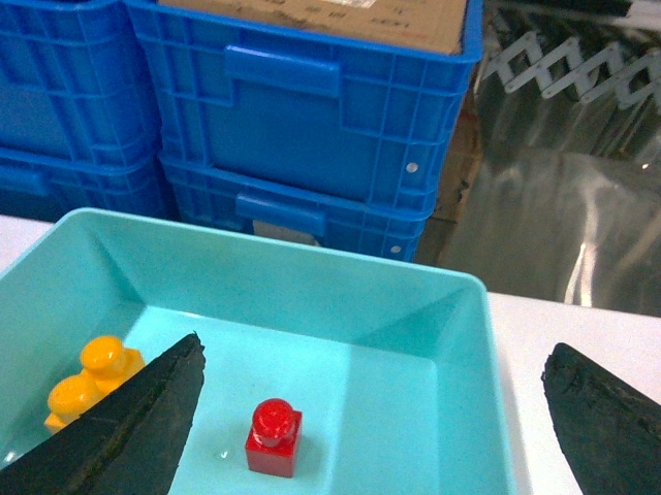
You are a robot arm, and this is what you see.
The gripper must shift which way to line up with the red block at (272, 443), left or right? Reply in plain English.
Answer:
Left.
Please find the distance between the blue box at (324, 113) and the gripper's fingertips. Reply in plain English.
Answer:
Around 32.1 cm to the blue box at (324, 113).
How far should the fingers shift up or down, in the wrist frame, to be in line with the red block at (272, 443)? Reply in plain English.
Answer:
Just 15.4 cm down.
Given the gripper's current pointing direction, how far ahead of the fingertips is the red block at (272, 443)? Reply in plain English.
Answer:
8.3 cm in the pointing direction.
